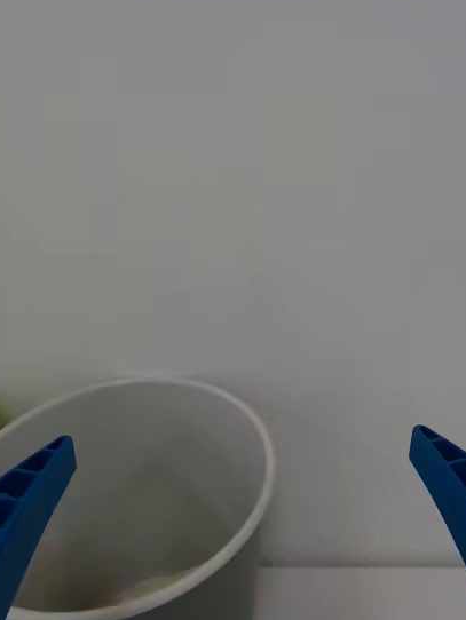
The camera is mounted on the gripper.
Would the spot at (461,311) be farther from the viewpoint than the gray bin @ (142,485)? nope
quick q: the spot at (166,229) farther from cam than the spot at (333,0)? yep
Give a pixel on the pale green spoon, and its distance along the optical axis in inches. I can't find the pale green spoon in this picture.
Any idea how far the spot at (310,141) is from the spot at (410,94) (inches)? 2.7 in
